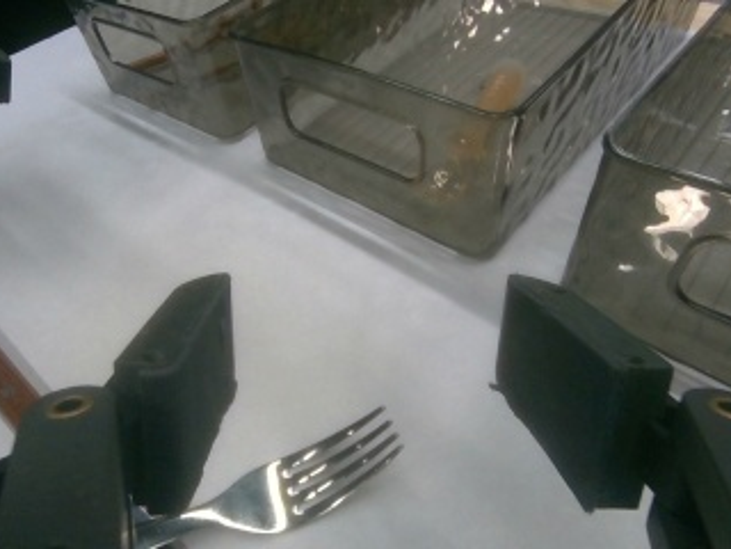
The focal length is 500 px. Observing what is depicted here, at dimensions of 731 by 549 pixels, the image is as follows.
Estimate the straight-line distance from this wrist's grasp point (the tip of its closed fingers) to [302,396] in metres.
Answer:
0.09

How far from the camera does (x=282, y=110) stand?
250 mm

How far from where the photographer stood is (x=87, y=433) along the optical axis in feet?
0.19

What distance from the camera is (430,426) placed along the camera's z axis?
0.18 meters

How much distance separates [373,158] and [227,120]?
0.10 meters

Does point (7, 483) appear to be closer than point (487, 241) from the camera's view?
Yes

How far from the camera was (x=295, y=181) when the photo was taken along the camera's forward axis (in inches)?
11.00

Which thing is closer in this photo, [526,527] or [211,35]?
[526,527]

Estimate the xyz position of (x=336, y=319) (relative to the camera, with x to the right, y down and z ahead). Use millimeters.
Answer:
(-13, 19, 217)

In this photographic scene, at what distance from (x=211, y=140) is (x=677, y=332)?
26.8 cm

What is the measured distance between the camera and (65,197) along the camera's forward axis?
0.946 feet

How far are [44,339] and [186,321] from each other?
0.623 ft

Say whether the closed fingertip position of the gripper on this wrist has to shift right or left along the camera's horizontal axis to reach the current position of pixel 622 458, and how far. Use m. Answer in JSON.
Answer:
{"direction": "right", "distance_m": 0.038}

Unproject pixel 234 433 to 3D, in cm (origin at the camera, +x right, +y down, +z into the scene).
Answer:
(-5.1, 6.1, 18.6)

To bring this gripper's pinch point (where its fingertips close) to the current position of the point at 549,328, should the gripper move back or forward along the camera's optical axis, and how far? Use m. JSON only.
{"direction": "back", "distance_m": 0.025}

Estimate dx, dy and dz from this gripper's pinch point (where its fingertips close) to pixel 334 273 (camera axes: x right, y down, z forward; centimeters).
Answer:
(-1.4, -0.9, 12.1)

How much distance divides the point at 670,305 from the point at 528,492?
79mm

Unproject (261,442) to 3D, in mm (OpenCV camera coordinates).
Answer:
(-39, 63, 183)

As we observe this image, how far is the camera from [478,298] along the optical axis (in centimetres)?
21.9

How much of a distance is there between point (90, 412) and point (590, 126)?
0.27m

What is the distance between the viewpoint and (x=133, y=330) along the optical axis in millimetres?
220

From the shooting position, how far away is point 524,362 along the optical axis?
0.312ft

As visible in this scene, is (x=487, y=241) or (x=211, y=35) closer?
(x=487, y=241)

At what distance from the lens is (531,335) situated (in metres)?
0.09

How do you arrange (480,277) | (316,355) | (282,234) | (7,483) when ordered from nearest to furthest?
(7,483) < (316,355) < (480,277) < (282,234)

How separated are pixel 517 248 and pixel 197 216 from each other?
167 millimetres

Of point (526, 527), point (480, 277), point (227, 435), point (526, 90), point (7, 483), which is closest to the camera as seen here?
point (7, 483)
